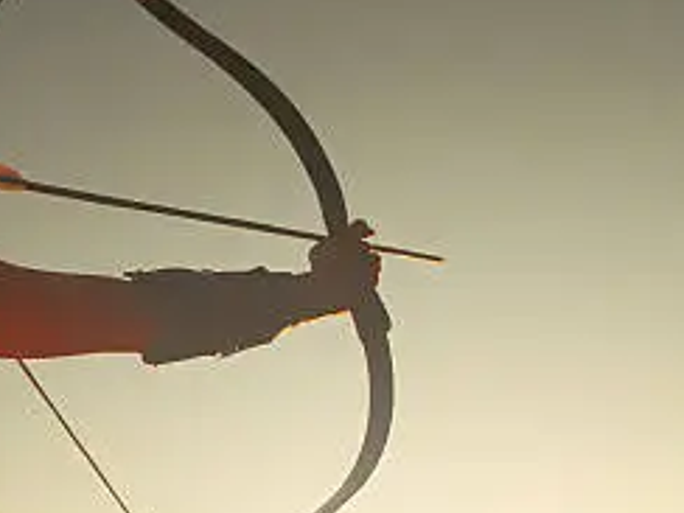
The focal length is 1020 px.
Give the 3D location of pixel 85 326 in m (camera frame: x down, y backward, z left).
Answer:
(0.12, -1.76, 0.46)

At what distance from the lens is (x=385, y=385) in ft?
8.69

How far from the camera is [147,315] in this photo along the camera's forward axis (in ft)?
6.16

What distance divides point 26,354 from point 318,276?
73 cm

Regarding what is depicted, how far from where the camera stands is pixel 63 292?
172 centimetres

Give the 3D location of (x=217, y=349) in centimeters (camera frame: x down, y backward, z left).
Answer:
(18, -201, 25)

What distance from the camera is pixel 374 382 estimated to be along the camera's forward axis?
2.66m

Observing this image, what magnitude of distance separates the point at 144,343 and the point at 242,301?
9.6 inches

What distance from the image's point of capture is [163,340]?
75.3 inches

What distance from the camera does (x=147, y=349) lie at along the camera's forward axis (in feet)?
6.25

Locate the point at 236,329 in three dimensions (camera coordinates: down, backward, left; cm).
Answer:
(15, -203, 21)

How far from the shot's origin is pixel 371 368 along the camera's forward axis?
104 inches

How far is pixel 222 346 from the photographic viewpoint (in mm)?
2014

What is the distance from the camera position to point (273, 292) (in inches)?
83.4
